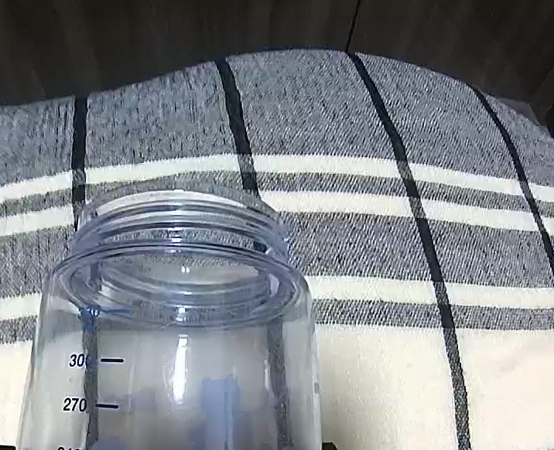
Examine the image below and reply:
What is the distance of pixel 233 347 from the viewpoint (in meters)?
0.088

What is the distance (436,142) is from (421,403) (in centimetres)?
10.7

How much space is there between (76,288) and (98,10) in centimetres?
57.0

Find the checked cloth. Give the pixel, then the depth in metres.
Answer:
[504,356], 0.156 metres

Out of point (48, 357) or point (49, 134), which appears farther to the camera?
point (49, 134)

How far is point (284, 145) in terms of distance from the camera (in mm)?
182

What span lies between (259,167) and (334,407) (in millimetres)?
88

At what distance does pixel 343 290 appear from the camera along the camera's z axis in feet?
0.517

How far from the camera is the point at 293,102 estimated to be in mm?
193

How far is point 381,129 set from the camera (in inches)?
7.59

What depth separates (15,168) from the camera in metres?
0.164

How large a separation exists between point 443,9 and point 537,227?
558 mm

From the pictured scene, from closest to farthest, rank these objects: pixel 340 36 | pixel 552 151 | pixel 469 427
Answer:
1. pixel 469 427
2. pixel 552 151
3. pixel 340 36

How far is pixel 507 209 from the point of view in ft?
0.608

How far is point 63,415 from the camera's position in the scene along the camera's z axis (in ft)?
0.256

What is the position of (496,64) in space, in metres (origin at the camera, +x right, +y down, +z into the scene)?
(0.381, -0.285, 0.722)

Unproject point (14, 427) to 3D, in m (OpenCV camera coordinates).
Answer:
(-0.081, 0.061, 0.122)

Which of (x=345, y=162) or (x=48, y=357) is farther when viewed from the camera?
(x=345, y=162)
